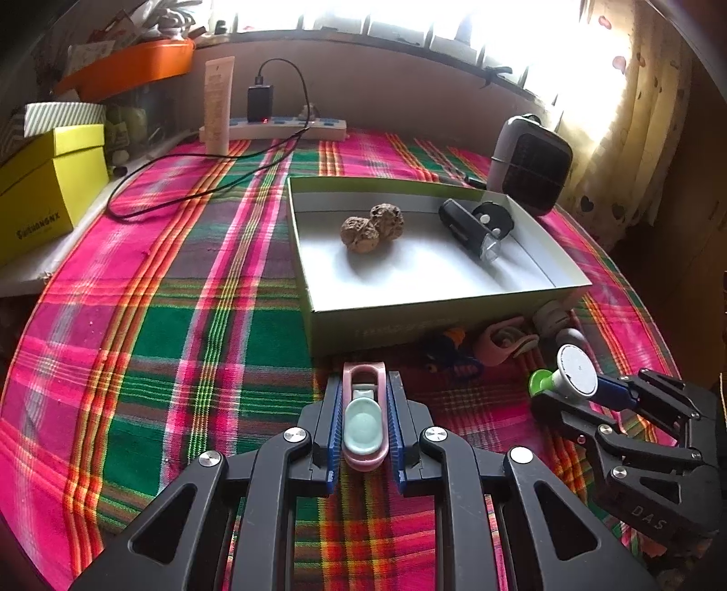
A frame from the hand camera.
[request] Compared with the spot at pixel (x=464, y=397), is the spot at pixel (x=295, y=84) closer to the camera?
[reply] no
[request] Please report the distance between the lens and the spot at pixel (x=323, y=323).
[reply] roughly 12.4 cm
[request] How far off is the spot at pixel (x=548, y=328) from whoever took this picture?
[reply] roughly 17.4 cm
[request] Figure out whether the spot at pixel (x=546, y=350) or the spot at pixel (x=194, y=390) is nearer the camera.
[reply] the spot at pixel (x=194, y=390)
